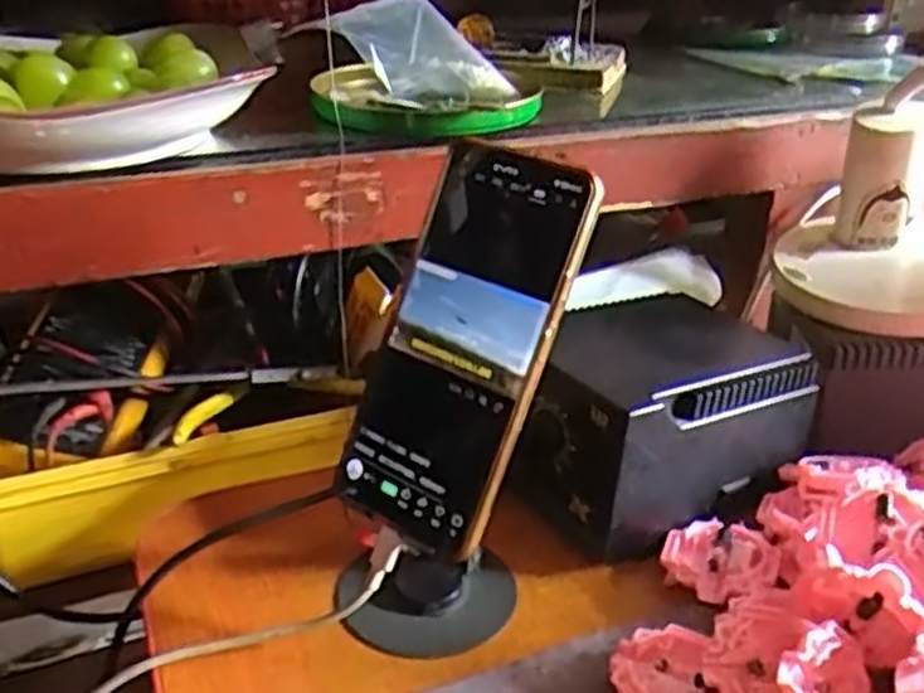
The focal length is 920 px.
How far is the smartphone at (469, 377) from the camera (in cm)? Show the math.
Edges: (535, 155), (397, 533)
Actual span across the view ≈ 16.8 cm
Span in pixels = √((535 - 397)² + (533 - 155)²) = 402 px
Distance = focal length · actual span / span in pixels = 920 · 16.8 / 402 = 38.4 cm
